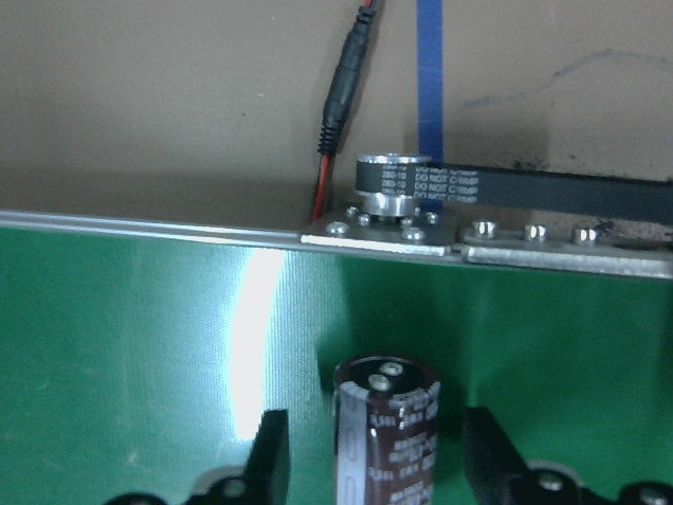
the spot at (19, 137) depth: 10.0 in.
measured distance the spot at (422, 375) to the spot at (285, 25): 6.1 in.
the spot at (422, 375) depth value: 5.7 in.
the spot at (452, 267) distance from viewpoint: 5.7 in.
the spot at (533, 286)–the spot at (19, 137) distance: 10.2 in.
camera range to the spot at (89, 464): 8.0 in.
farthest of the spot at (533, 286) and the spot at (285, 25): The spot at (285, 25).
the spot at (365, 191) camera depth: 6.8 in.
